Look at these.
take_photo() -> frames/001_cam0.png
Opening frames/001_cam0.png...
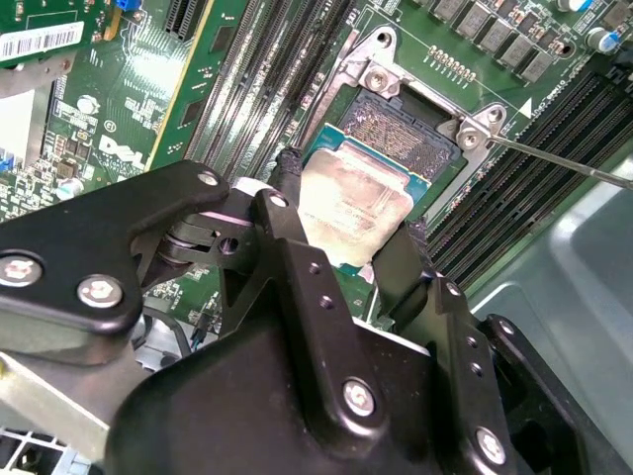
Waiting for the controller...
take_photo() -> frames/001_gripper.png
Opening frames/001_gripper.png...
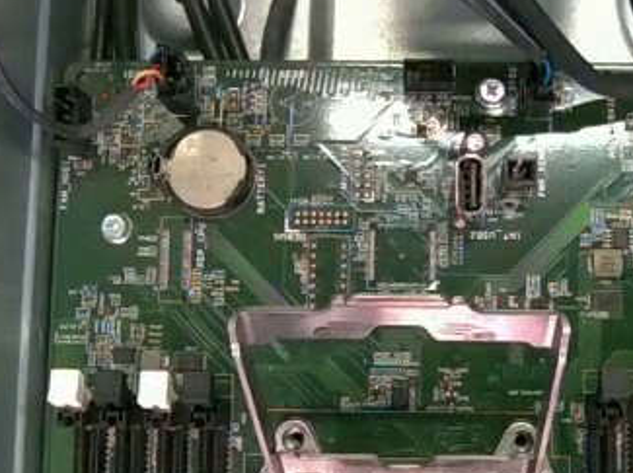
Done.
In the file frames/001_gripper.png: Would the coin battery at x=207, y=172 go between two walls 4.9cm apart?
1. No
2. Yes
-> 2
